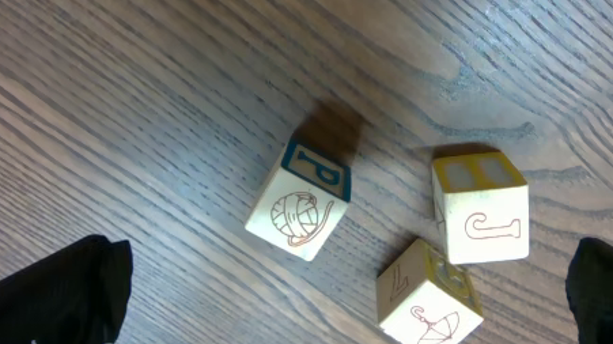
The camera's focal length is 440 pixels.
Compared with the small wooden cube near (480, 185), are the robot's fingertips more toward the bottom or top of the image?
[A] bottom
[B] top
[A]
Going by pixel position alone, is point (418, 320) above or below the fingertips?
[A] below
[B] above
[A]
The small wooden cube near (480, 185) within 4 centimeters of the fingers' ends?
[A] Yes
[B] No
[B]
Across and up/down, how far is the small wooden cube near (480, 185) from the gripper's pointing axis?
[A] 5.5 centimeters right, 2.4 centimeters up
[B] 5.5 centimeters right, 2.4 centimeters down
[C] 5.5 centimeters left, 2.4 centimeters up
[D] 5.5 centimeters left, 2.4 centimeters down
[B]
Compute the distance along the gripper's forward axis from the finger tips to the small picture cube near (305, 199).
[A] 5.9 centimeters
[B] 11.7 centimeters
[A]
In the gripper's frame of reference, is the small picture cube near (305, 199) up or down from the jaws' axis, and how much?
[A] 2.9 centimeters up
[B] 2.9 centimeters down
[B]
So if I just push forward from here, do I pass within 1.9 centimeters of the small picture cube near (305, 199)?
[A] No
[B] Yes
[A]
